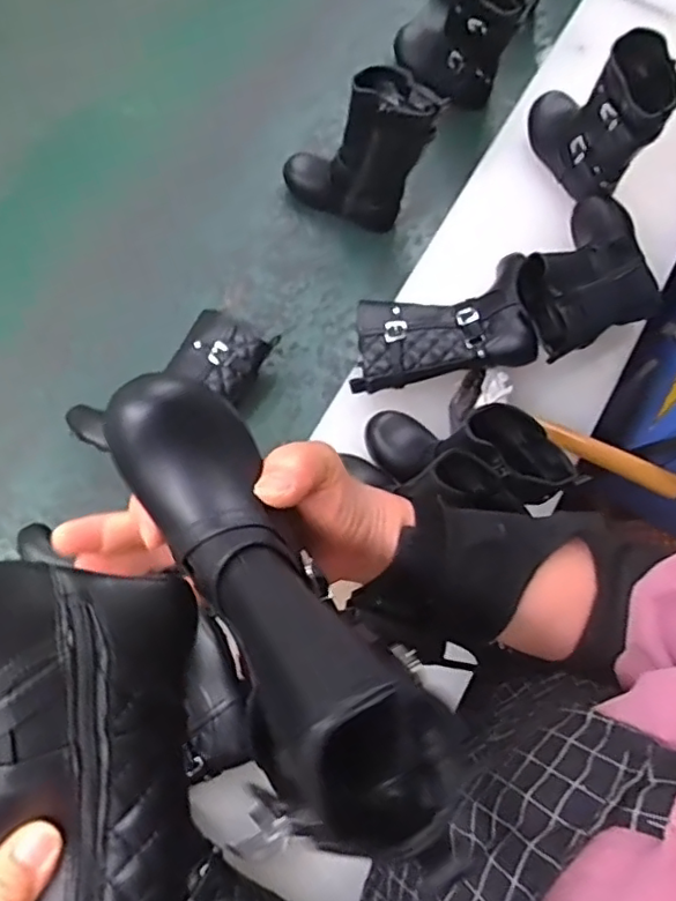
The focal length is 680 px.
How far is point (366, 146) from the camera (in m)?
0.707
